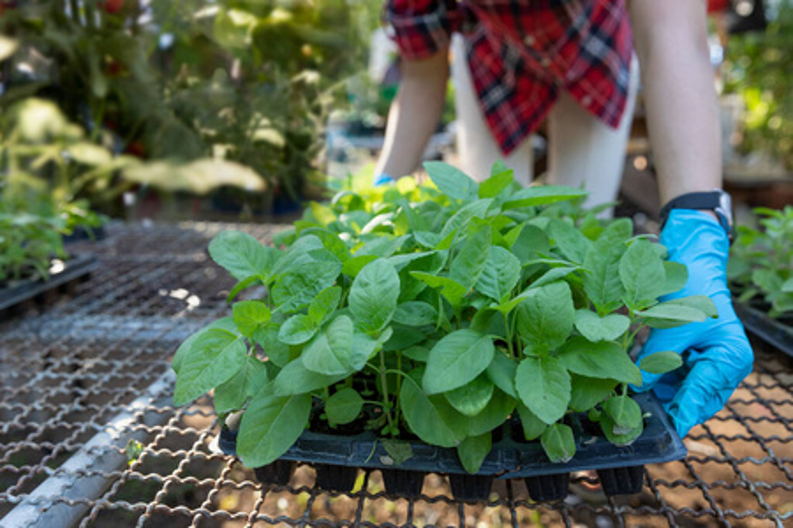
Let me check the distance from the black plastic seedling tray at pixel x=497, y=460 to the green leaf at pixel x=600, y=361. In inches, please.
3.5 inches

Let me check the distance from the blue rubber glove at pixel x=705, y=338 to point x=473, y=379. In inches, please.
8.9 inches

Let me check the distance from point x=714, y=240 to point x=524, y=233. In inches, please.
7.2 inches

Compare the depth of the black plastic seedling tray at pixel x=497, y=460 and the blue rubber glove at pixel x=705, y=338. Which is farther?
The blue rubber glove

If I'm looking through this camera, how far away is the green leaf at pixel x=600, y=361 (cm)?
51.0 centimetres

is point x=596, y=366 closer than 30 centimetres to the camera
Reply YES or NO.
NO

